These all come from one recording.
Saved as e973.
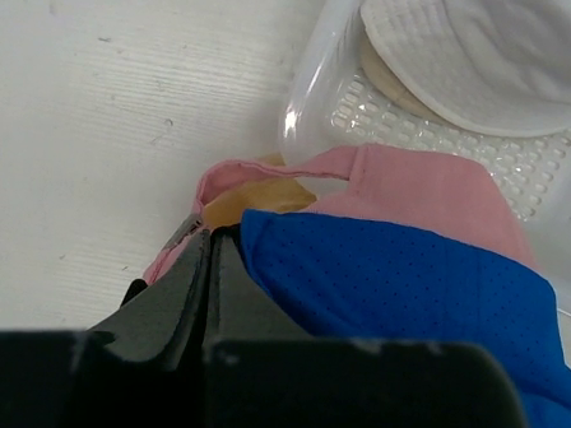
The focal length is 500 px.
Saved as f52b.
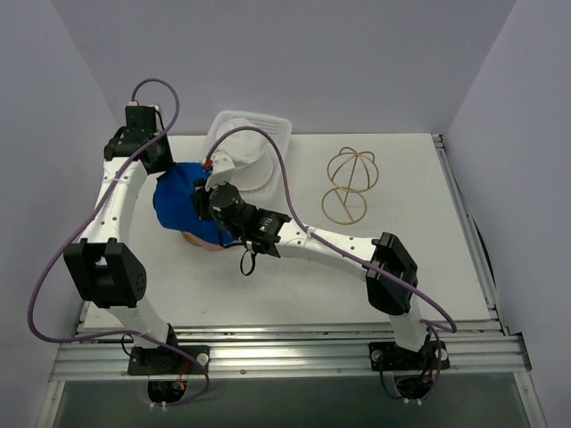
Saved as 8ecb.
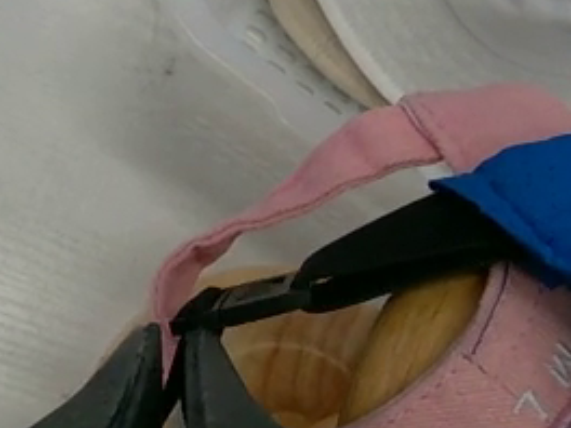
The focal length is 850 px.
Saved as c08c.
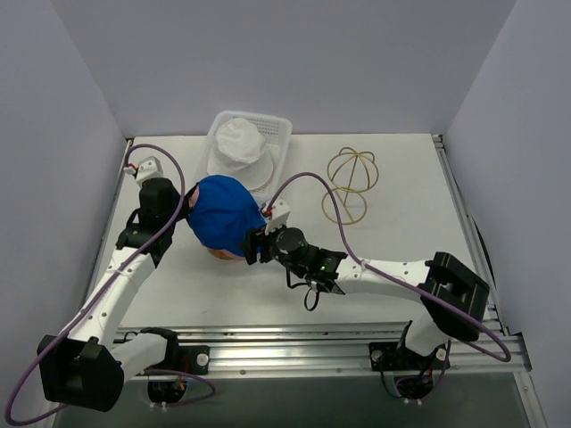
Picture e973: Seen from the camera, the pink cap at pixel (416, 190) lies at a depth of 0.19 m.
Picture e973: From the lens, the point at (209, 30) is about 0.34 m away.
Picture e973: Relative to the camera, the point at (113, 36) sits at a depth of 0.33 m.
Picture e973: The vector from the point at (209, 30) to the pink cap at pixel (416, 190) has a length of 0.22 m.
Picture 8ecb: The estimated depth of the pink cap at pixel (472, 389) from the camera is 0.14 m.
